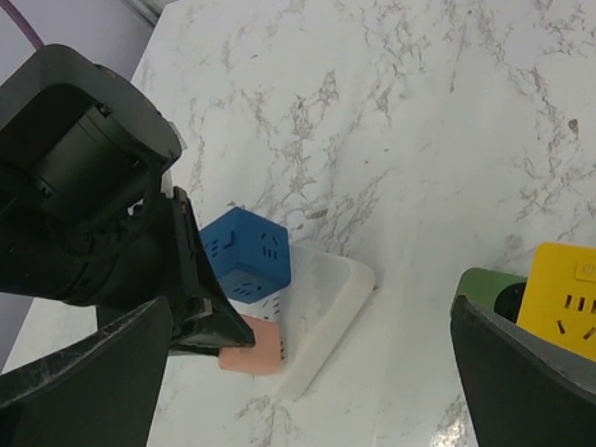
If I'm looking through this camera, how far away is the yellow plug located at 586,305? I need it in mm. Roughly is fine. 250 millimetres
Point 212,385 is how far from the camera? I need it in mm. Roughly is fine. 486 millimetres
Need depth of point 355,415 from the camera. I need it in mm. Roughly is fine. 390 millimetres
Tell me how far into the scene point 295,425 sits, measured from the camera. I need it in mm. Roughly is fine. 417 millimetres
Depth check: is point 92,184 in front of point 226,58 from the camera's point of view? yes
is point 462,215 nearer to camera compared to point 5,219 no
In the actual world, point 226,58 is how far from the yellow plug located at 586,305? I need it in mm. Roughly is fine. 603 millimetres
